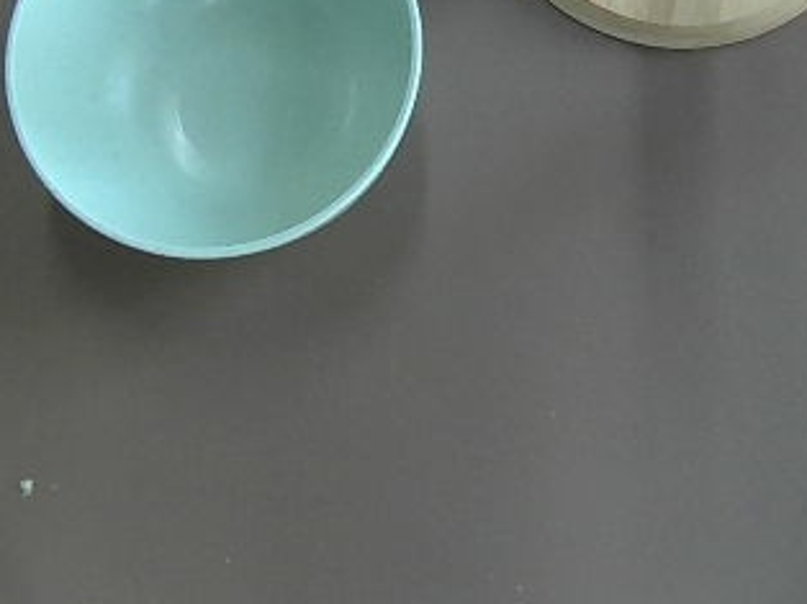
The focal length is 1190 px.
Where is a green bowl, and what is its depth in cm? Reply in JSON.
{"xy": [214, 47], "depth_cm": 42.9}
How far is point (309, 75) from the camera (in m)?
0.425
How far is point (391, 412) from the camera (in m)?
0.414
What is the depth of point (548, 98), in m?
0.435
